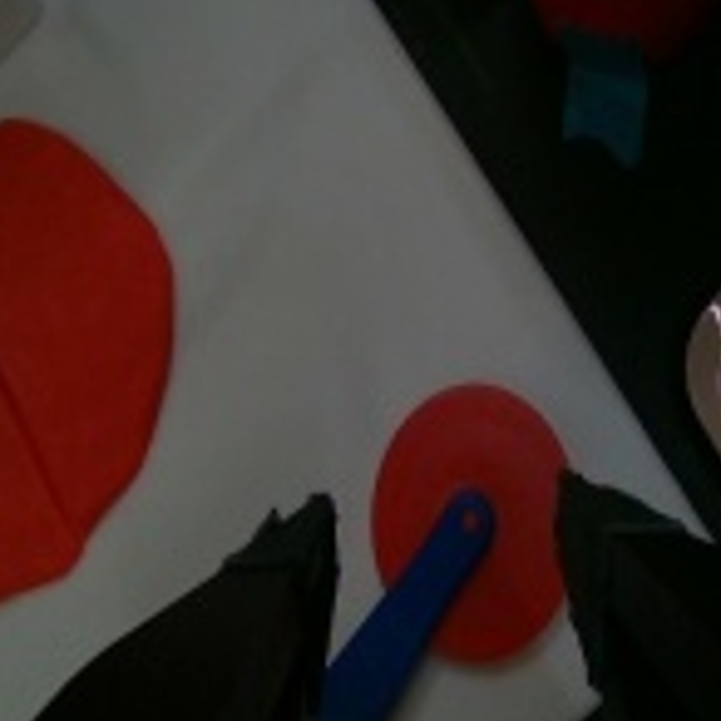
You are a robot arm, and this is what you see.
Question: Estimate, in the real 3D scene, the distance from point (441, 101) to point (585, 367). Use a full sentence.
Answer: The segment joining point (441, 101) and point (585, 367) has a length of 7.1 cm.

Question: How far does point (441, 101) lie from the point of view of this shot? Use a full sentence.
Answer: Looking through the camera, point (441, 101) is about 22.3 cm away.

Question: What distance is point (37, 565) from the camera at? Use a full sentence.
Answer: From where the picture was taken, point (37, 565) is about 23.3 cm away.

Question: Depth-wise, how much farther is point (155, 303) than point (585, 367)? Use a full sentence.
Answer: Along the optical axis, point (155, 303) is offset behind point (585, 367) by 3.9 cm.

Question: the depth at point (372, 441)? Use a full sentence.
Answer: From the viewpoint of this photo, point (372, 441) is 20.9 cm away.

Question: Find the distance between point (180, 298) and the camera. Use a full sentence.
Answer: From the viewpoint of this photo, point (180, 298) is 23.5 cm away.

